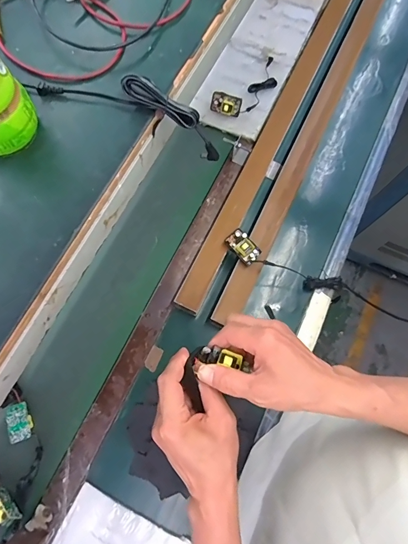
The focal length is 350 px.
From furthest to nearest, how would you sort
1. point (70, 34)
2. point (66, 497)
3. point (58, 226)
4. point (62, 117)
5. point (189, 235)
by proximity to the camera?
1. point (189, 235)
2. point (66, 497)
3. point (70, 34)
4. point (62, 117)
5. point (58, 226)

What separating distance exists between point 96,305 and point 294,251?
1.478 feet

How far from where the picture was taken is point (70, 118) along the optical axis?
0.325 m

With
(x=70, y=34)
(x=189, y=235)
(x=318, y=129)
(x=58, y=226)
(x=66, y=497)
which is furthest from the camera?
(x=318, y=129)

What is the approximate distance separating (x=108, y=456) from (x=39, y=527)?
0.502 ft

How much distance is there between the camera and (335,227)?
801 mm

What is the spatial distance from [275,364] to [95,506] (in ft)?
1.652

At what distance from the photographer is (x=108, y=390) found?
2.250 feet

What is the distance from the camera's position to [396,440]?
382mm

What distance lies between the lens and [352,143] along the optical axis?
88.3 centimetres

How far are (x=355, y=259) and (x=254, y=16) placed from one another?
1.090 m

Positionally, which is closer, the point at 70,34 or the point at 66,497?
the point at 70,34

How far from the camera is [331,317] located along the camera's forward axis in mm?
1586

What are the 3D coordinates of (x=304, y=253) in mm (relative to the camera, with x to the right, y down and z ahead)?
(224, -40, 772)

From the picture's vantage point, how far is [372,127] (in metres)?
0.911

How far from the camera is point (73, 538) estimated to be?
0.607m

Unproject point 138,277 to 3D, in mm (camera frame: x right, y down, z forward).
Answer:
(-148, 12, 783)

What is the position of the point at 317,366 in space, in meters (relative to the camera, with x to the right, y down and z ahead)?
(0.118, 0.099, 0.362)

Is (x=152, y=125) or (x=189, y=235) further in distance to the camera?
(x=189, y=235)

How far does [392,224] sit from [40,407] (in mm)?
1250

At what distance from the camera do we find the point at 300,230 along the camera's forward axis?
31.02 inches

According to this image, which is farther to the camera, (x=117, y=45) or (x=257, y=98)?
(x=257, y=98)

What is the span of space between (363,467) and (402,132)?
1.062m
